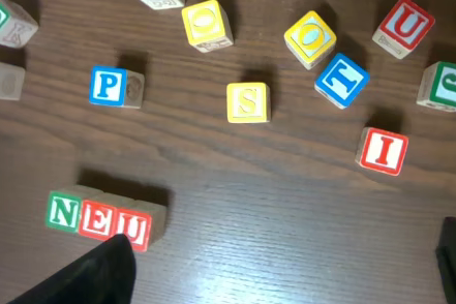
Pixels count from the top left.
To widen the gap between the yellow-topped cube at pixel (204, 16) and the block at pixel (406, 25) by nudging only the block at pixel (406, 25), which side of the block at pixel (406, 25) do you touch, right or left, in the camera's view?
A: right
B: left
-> B
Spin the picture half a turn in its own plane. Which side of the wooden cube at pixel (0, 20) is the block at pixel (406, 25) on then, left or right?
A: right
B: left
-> B
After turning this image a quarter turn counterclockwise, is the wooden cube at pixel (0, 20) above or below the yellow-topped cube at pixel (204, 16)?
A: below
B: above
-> A
